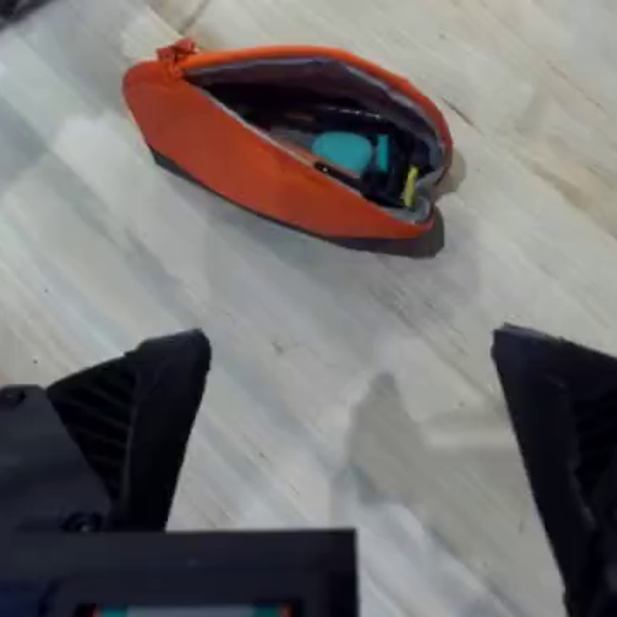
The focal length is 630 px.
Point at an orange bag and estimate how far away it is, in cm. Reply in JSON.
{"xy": [317, 197], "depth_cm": 37.4}
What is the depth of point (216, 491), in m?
0.450
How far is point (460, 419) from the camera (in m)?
0.422
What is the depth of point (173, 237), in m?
0.476
